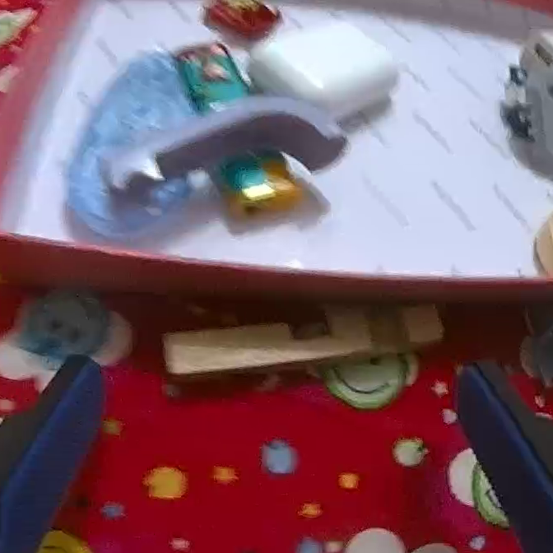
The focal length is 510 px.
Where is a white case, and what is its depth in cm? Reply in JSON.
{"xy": [324, 68], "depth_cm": 17.4}
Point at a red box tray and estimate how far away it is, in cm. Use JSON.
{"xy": [28, 60], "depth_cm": 14.8}
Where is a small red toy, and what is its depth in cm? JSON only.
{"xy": [242, 15], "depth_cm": 20.3}
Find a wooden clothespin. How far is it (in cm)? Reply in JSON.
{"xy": [299, 340], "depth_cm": 13.1}
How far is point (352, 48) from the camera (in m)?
0.185
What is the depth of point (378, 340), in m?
0.133
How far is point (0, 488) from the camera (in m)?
0.064
